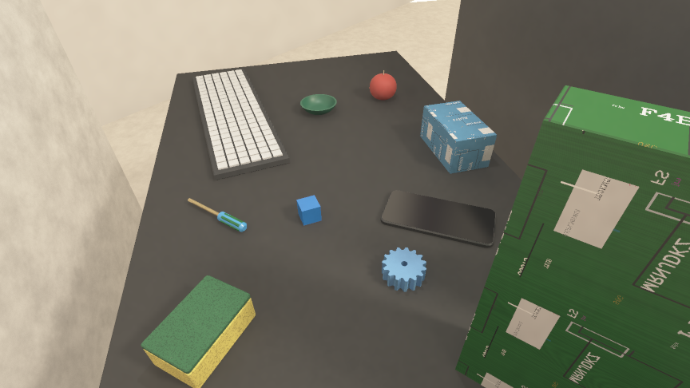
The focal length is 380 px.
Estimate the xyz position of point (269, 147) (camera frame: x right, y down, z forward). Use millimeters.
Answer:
(-136, -84, 693)

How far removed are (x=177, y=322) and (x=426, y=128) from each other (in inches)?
20.28

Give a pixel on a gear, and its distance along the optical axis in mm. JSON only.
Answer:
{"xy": [403, 269], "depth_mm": 468}

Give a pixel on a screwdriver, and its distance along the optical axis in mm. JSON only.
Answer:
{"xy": [224, 217], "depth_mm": 555}

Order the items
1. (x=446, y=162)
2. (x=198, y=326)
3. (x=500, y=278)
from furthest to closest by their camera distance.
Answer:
(x=446, y=162) > (x=198, y=326) > (x=500, y=278)

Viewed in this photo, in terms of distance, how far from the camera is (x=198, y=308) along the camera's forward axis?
408mm

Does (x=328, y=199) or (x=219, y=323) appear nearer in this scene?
(x=219, y=323)

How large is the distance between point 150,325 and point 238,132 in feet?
1.302

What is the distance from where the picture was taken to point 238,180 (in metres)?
0.647

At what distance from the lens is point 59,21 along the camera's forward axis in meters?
2.120

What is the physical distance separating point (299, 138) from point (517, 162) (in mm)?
542

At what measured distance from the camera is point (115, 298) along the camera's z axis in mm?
964

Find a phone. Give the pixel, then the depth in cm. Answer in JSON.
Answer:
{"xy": [440, 218], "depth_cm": 55.4}

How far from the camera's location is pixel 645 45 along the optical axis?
0.581 meters

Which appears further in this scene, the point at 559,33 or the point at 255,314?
the point at 559,33

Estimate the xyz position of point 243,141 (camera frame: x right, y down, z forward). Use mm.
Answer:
(-189, -97, 713)

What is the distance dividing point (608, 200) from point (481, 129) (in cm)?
44.2

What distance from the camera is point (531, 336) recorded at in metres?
0.303

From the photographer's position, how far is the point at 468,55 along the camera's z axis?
1.073m

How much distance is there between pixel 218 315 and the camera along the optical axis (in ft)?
1.315

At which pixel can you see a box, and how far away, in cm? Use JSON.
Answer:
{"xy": [457, 136], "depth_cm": 61.6}
